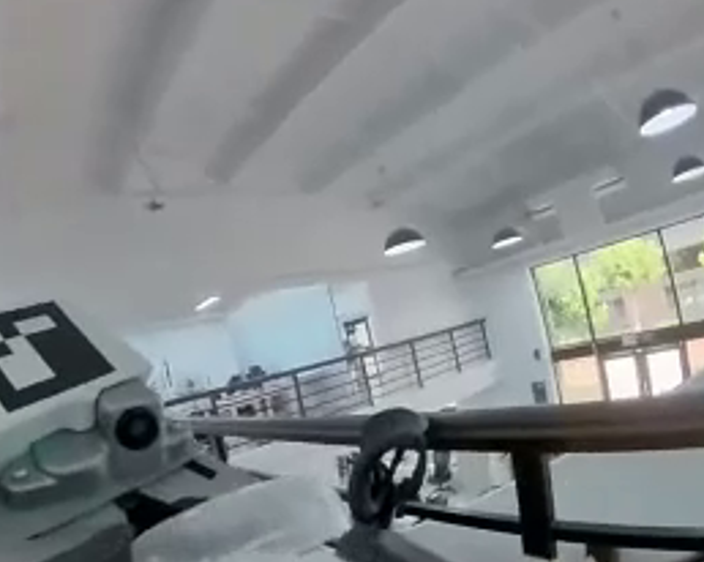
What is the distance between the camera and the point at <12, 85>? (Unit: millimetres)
2267 mm
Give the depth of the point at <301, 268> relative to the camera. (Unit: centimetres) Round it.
564 cm
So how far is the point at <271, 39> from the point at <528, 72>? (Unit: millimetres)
2749 mm
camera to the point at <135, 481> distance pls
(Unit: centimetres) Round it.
14 cm
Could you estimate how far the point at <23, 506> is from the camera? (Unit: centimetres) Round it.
10 cm
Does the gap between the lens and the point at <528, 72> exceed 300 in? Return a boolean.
false
